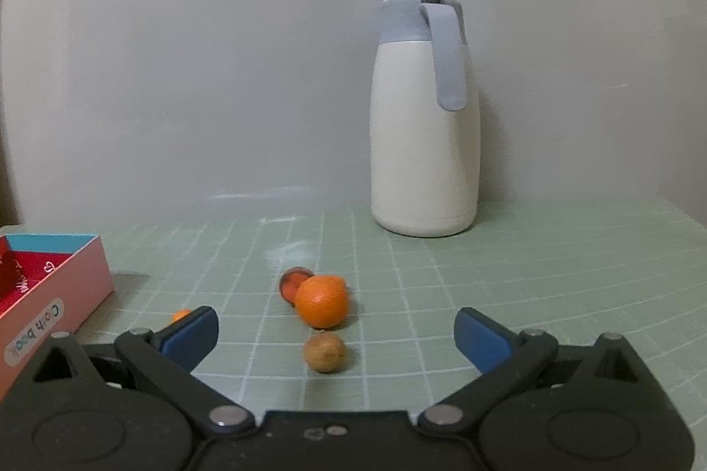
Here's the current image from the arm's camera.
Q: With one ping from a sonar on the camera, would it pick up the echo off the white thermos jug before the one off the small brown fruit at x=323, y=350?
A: no
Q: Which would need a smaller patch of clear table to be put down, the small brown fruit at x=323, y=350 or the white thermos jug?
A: the small brown fruit
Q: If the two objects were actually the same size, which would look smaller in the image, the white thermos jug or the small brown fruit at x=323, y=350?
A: the white thermos jug
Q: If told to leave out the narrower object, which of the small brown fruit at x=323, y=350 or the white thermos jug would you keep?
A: the white thermos jug
